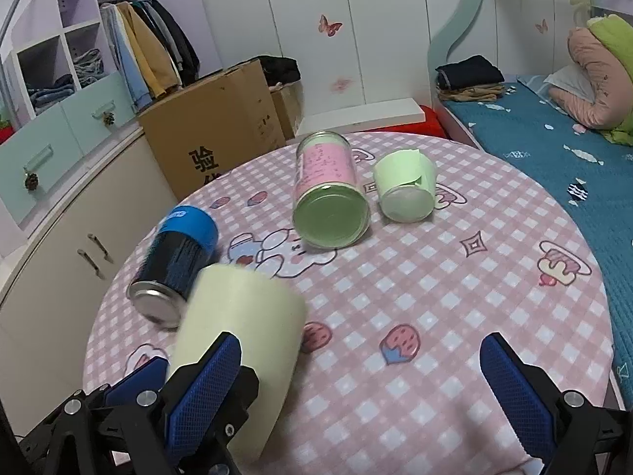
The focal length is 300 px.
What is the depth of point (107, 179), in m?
0.73
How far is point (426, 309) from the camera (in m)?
0.22
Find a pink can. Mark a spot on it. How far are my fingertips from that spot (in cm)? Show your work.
Where the fingertips would meet: at (363, 333), depth ≈ 12.9 cm
Pink can: at (331, 214), depth ≈ 25.4 cm
Ahead = object depth - fingertip depth = 25.4 - 12.9 = 12.5 cm
Right of the fingertips ≈ -2.6 cm
Down from the fingertips ≈ -6.7 cm
Straight-line distance = √(ahead² + right² + down²) = √(12.5² + (-2.6)² + (-6.7)²) = 14.4 cm
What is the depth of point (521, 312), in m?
0.20
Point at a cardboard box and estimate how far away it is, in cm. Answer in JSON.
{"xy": [287, 100], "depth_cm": 131.9}
